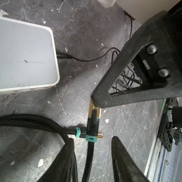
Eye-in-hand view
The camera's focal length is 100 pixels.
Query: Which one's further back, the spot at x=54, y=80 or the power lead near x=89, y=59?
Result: power lead near x=89, y=59
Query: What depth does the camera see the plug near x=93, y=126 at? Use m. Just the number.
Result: 0.100
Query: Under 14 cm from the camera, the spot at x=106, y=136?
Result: no
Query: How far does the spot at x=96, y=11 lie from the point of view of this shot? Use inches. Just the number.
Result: 8.4
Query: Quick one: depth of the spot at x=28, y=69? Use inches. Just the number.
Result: 4.2
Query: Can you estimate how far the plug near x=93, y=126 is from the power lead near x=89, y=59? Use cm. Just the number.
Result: 11.9
